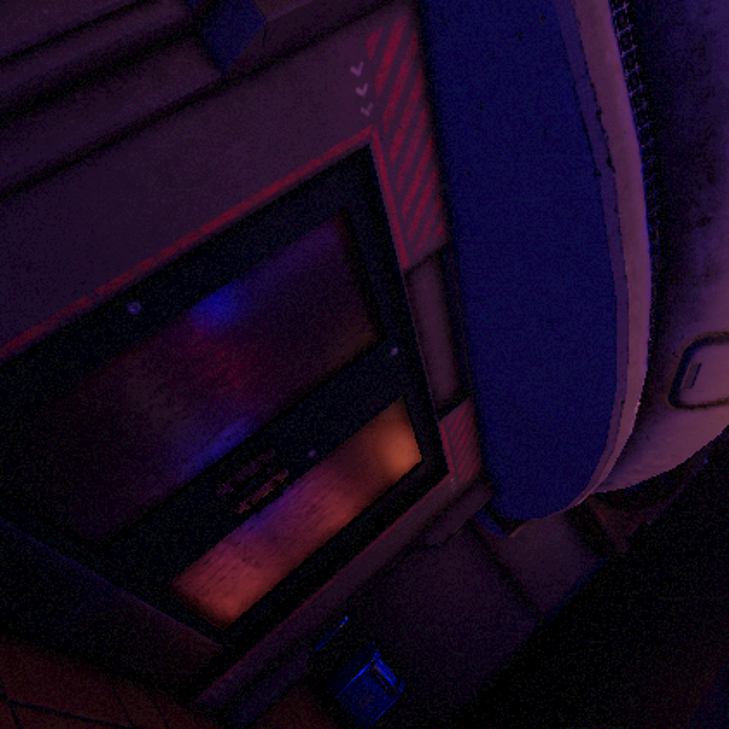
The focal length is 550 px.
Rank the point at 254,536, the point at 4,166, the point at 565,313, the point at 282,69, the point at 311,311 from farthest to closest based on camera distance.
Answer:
the point at 254,536 → the point at 311,311 → the point at 565,313 → the point at 282,69 → the point at 4,166

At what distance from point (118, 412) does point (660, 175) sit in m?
2.59

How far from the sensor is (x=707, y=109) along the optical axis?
2.16 m

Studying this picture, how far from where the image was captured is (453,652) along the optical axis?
1022 cm

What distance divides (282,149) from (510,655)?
1166 cm

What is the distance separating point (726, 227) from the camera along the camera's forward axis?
7.80 ft

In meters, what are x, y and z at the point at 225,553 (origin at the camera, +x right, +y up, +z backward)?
(-0.86, -1.20, -3.47)

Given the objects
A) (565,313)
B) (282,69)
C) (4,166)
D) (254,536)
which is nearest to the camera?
(4,166)

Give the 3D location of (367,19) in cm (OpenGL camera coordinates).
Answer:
(3, 129, -231)

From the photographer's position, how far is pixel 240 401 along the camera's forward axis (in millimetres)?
2974

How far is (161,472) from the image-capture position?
9.44 feet

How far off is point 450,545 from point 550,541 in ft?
7.74

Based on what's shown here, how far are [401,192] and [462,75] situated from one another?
0.58 m

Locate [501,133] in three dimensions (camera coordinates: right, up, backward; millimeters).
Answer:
(588, 948, -2399)

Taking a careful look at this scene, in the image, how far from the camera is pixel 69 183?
198 centimetres

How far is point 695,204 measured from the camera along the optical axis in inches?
93.5

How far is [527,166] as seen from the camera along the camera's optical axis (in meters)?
2.38

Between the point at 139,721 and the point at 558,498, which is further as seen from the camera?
the point at 558,498

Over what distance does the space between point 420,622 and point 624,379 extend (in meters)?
8.98

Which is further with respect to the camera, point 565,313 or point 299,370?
point 299,370

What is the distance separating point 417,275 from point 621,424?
1.43 m

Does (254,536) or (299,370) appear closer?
(299,370)

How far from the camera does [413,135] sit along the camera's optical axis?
2692 mm
